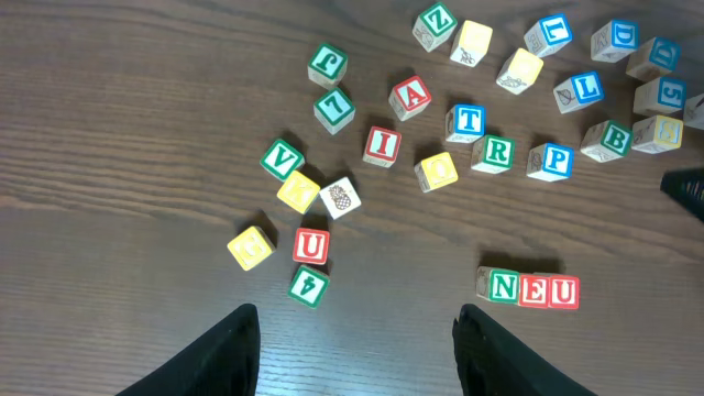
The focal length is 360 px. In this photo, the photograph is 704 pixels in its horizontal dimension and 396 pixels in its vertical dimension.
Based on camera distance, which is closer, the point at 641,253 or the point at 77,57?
the point at 77,57

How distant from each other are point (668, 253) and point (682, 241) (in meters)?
0.02

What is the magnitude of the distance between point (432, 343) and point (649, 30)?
436mm

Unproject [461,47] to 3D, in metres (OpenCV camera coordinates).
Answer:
(0.108, -0.153, 0.361)

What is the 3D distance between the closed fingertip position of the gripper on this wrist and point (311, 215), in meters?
0.27

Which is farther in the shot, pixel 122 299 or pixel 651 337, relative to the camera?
pixel 651 337

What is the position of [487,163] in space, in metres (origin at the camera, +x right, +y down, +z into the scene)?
(0.130, -0.034, 0.349)

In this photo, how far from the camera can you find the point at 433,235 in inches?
14.50

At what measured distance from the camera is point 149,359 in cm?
33.5

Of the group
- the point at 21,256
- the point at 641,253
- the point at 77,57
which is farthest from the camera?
the point at 641,253

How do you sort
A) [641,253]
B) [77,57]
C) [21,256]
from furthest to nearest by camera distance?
[641,253] > [77,57] > [21,256]

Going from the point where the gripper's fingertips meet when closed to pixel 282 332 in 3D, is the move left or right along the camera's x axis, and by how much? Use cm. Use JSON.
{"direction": "left", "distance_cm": 7.0}

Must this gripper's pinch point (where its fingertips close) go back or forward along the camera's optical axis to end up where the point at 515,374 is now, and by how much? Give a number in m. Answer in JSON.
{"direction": "back", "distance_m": 0.034}

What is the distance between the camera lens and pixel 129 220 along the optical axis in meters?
0.35

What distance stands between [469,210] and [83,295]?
38.8 centimetres

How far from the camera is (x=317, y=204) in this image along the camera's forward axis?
1.182 feet

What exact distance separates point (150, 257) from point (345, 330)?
0.20 metres

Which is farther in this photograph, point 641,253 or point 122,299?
point 641,253

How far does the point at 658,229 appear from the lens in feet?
1.27

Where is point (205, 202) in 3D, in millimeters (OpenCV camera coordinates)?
(-148, 5, 353)

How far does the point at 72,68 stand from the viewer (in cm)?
35.6

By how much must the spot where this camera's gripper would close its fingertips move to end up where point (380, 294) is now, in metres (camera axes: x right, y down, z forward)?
(0.026, 0.062, 0.263)

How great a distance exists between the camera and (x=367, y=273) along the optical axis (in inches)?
14.15

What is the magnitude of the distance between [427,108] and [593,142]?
178 mm

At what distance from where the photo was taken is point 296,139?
14.43 inches

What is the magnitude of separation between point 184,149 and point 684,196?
41.6 cm

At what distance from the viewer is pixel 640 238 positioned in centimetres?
38.6
